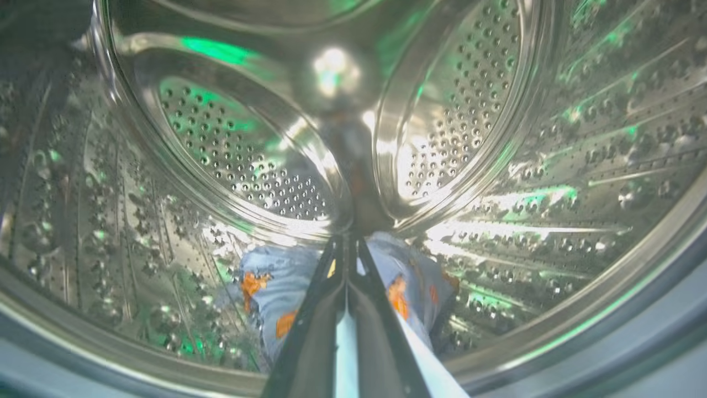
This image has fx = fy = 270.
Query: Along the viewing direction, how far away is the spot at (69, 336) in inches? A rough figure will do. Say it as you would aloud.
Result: five inches
